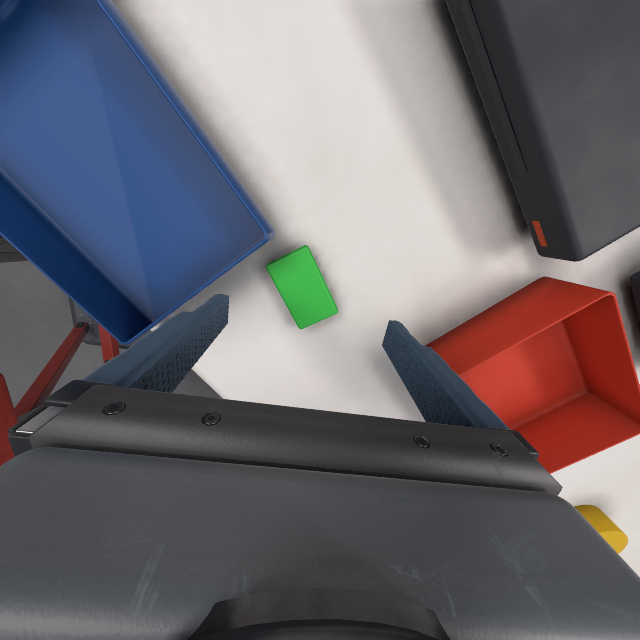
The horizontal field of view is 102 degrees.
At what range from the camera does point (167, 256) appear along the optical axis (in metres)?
0.30

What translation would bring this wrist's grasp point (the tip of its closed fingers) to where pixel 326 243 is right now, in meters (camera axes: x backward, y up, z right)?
(-0.092, 0.091, 0.016)

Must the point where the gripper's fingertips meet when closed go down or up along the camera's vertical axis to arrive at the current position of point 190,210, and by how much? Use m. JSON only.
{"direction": "up", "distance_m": 0.121}

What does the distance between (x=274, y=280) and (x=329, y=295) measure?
0.07 metres

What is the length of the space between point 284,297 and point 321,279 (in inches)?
1.93

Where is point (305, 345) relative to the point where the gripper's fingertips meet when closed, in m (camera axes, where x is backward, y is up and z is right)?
(-0.140, -0.034, -0.011)

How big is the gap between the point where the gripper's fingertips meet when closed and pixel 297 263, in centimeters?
10.6

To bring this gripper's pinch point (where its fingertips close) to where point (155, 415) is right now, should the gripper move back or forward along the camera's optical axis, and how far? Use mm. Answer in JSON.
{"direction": "back", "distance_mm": 143}

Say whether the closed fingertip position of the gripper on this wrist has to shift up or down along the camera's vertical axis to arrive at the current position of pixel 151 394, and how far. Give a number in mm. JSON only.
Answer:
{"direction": "down", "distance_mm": 20}

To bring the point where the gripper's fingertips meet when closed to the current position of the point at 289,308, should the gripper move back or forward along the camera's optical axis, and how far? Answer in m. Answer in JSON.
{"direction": "forward", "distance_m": 0.101}

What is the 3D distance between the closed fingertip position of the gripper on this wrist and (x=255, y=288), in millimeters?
136

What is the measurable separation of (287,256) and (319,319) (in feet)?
0.28

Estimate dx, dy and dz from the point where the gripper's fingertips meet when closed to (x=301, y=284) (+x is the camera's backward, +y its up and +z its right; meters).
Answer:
(-0.091, 0.043, -0.013)

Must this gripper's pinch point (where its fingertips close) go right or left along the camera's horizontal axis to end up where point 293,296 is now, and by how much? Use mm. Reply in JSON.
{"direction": "left", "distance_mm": 23}

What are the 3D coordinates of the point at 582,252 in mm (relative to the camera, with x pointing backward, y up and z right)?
(-239, 63, 246)

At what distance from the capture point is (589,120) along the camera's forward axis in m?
0.20

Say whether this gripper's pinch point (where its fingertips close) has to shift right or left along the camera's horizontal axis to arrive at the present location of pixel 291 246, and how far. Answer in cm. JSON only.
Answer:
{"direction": "left", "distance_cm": 2.5}

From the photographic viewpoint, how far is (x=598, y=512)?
1.577 ft

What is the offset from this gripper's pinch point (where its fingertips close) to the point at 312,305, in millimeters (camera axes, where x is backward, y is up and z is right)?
(-101, 19, 0)

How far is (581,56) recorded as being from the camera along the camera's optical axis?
0.612 feet
